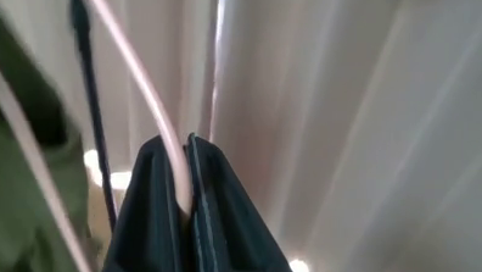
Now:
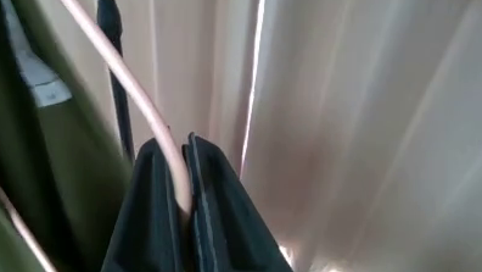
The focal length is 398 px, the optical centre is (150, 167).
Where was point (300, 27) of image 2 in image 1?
[255, 23]
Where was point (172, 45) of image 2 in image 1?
[141, 41]
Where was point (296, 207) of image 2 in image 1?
[260, 197]
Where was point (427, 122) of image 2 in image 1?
[371, 111]
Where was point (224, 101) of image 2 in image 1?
[191, 95]
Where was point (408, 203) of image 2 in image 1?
[359, 188]
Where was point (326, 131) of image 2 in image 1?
[284, 121]
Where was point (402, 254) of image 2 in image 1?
[357, 238]
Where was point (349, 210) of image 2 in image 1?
[308, 197]
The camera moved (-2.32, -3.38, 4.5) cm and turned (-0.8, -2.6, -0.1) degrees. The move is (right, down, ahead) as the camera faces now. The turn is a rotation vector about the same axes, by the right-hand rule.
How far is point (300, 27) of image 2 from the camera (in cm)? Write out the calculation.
In image 1: (255, 23)
Lens distortion: small
Without the rotation = (255, 23) rotated by (0.8, 2.6, 0.1) degrees = (275, 15)
Parallax in x = 275 − 300 = -25 px
Pixels from centre = 275 − 150 = 125 px
Depth = (focal length × move right − pixels from centre × move ahead) ÷ parallax = (398 × (-2.32) − 125 × 4.5) ÷ (-25) = (-923.36 − 562.5) ÷ (-25) = -1485.86 ÷ (-25) = 59.4 cm
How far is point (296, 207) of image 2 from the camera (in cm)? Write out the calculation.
In image 1: (260, 197)
Lens distortion: small
Without the rotation = (260, 197) rotated by (0.8, 2.6, 0.1) degrees = (280, 192)
Parallax in x = 280 − 296 = -16 px
Pixels from centre = 280 − 150 = 130 px
Depth = (focal length × move right − pixels from centre × move ahead) ÷ parallax = (398 × (-2.32) − 130 × 4.5) ÷ (-16) = (-923.36 − 585) ÷ (-16) = -1508.36 ÷ (-16) = 94.3 cm
